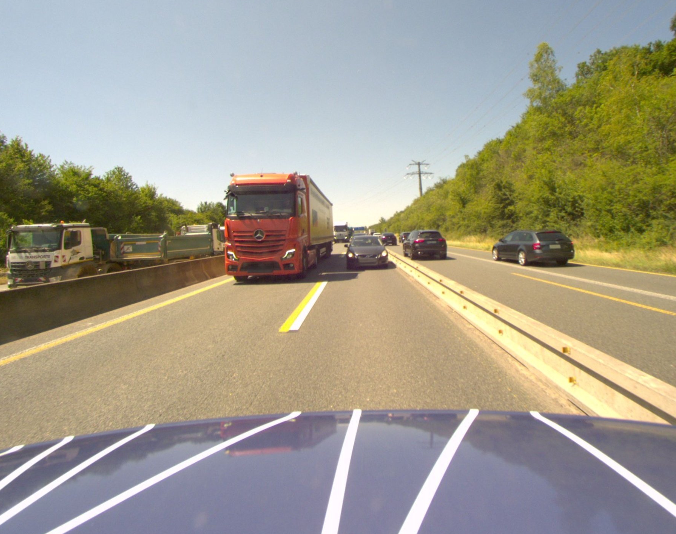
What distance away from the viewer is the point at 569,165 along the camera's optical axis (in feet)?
81.5

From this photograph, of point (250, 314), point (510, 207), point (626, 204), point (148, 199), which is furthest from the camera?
point (148, 199)

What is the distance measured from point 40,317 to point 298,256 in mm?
6418

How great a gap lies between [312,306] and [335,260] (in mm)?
13597

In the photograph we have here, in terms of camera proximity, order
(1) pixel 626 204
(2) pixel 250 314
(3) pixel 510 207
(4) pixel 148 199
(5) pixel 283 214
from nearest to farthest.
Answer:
(2) pixel 250 314 < (5) pixel 283 214 < (1) pixel 626 204 < (3) pixel 510 207 < (4) pixel 148 199

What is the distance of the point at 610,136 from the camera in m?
18.7

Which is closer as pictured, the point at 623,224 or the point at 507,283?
the point at 507,283

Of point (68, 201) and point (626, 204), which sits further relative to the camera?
point (68, 201)

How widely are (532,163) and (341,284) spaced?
92.4 feet

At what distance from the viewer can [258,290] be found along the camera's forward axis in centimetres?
1110

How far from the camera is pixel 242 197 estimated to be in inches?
458

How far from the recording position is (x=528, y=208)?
25042 mm

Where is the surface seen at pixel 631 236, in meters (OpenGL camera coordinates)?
(13.36, 1.38, -14.88)

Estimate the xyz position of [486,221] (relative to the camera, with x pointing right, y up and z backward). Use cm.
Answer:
(1505, 468, -3376)

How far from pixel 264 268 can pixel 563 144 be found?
26321 millimetres

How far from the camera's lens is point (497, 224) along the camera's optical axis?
28631mm

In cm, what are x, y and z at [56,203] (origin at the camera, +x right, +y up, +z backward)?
(-3174, 733, -4054)

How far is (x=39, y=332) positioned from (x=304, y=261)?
7262 mm

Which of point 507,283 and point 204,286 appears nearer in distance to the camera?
point 507,283

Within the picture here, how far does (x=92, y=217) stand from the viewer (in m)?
42.5

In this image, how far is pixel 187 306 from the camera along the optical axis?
911 centimetres

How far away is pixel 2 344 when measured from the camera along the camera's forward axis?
6.06 metres

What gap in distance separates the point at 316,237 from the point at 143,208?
156 feet
